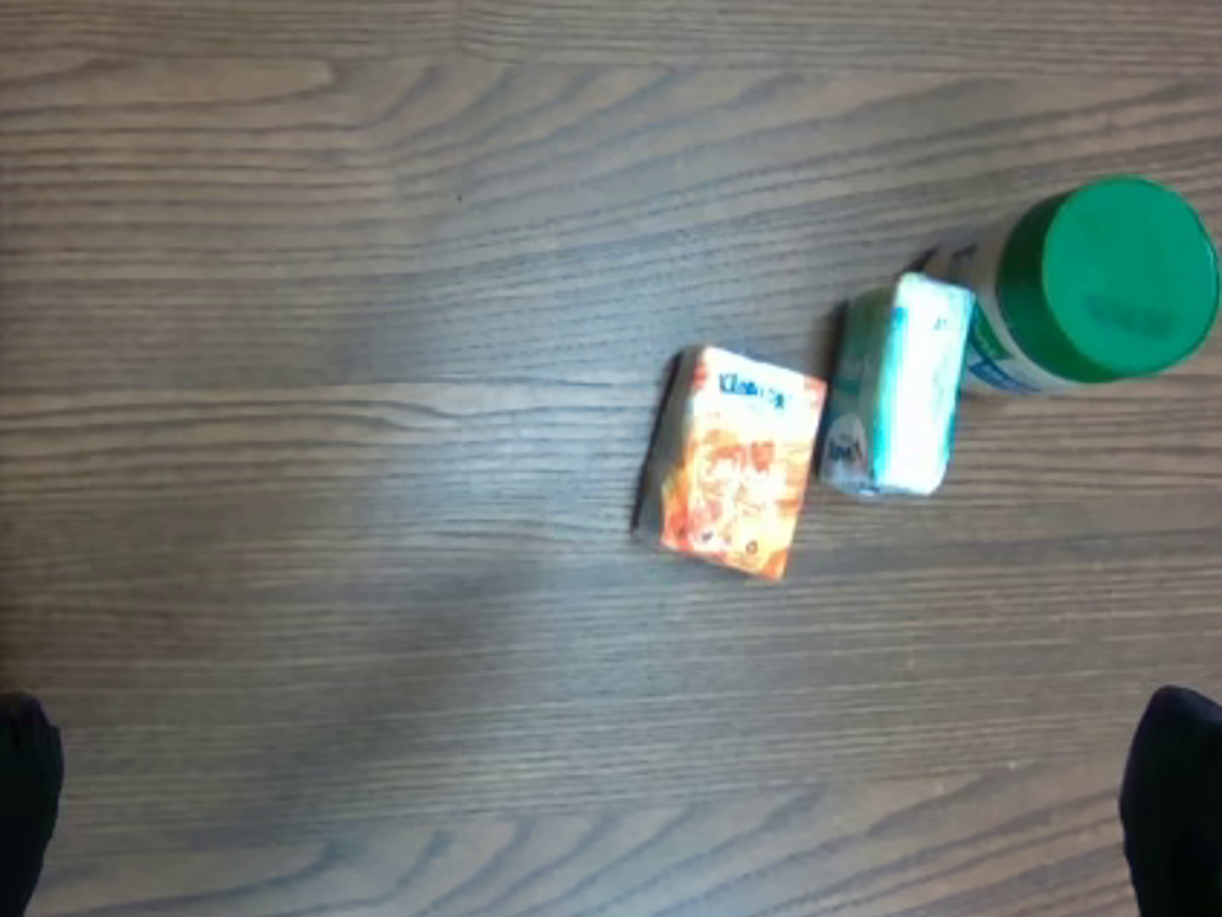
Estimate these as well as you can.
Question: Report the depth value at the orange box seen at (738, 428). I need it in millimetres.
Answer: 336 mm

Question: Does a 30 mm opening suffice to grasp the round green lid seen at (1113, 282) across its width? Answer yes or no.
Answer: No

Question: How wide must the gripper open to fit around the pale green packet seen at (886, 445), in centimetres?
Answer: 4.4 cm

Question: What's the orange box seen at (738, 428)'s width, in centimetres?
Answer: 5.5 cm

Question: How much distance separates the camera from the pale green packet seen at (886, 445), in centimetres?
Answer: 32.3 cm

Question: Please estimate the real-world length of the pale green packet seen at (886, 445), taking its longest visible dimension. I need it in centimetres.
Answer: 7.6 cm

